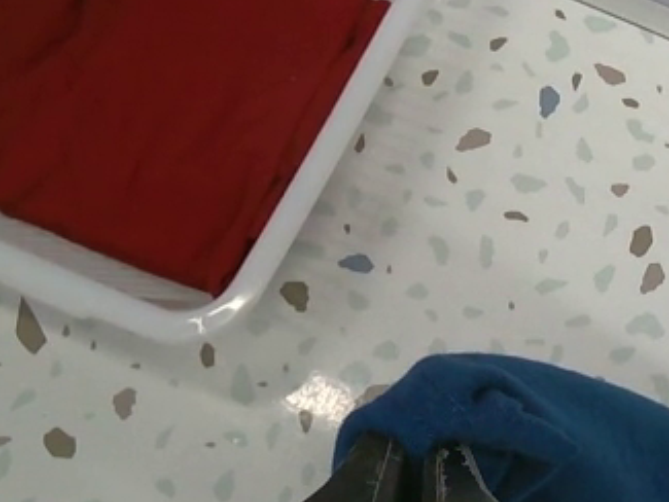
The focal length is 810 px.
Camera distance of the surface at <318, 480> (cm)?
Roughly 43.1 centimetres
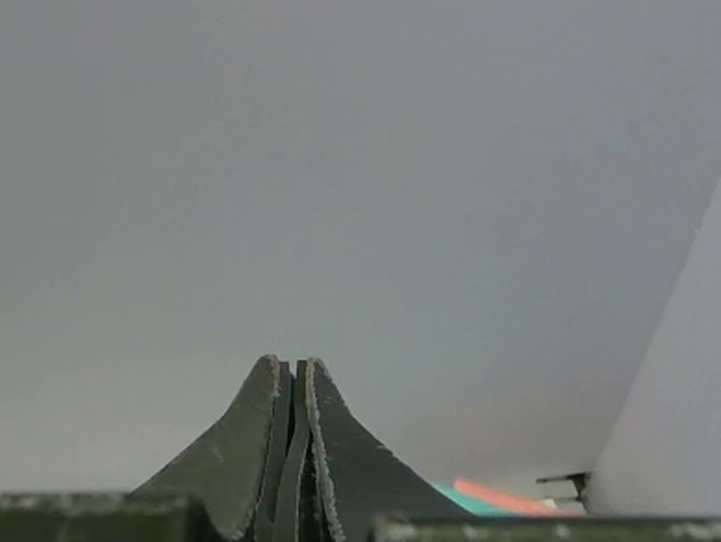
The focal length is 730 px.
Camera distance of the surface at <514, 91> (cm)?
Roughly 55.6 centimetres
